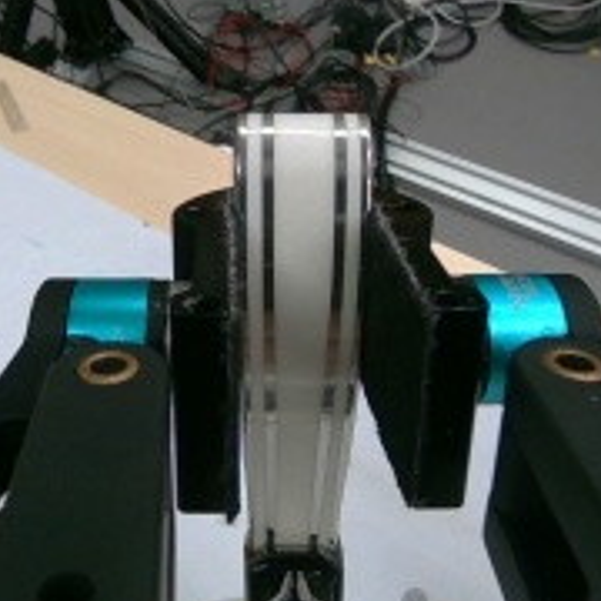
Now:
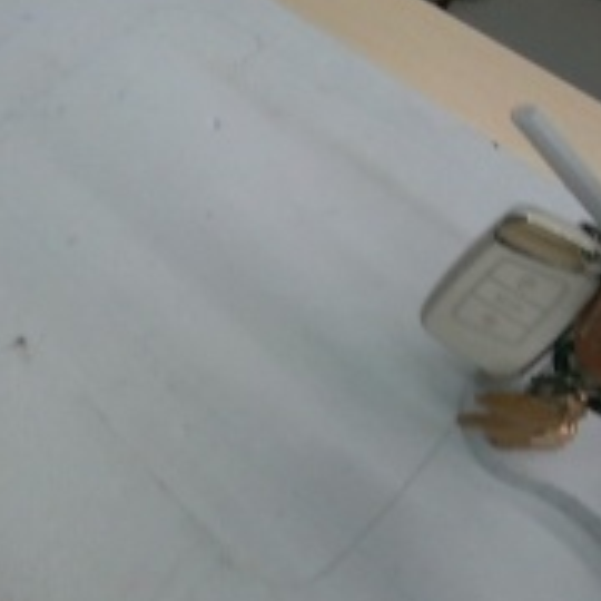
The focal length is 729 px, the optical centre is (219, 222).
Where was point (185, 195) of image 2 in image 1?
hidden
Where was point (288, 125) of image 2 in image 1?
hidden
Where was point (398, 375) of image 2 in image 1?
out of view
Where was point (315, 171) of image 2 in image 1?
hidden
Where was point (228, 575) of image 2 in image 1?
out of view
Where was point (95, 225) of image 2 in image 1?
hidden
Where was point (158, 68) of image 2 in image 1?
hidden
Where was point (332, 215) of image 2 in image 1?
hidden
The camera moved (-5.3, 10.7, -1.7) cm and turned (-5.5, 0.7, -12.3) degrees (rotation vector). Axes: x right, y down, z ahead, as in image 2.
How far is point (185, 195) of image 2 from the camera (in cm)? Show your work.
Match in image 1: hidden, so can't triangulate
Depth by eye ~ 37.7 cm
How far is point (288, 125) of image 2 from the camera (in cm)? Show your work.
Match in image 1: hidden, so can't triangulate
Depth by eye ~ 39.7 cm
